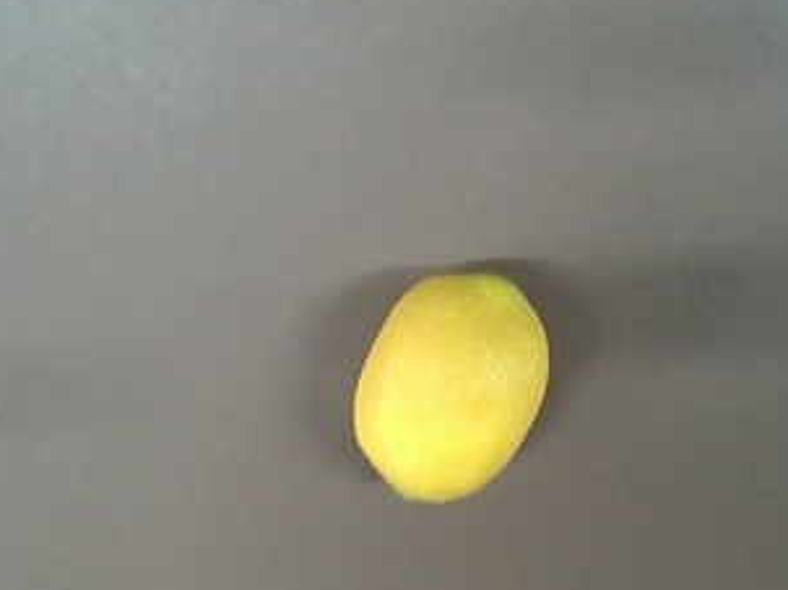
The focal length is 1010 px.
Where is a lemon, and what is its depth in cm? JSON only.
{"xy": [451, 383], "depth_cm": 32.6}
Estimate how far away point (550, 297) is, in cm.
37.7
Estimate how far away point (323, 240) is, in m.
0.370
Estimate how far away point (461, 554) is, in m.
0.410
